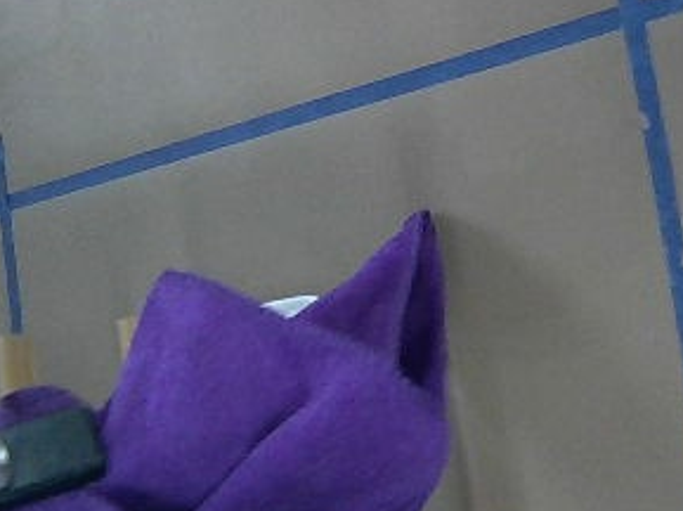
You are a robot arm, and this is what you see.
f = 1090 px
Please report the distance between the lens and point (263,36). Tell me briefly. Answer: Maybe 0.557 meters.
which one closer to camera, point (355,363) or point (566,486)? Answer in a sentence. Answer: Pretty sure it's point (355,363).
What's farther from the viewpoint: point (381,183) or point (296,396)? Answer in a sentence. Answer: Point (381,183) sits farther back.
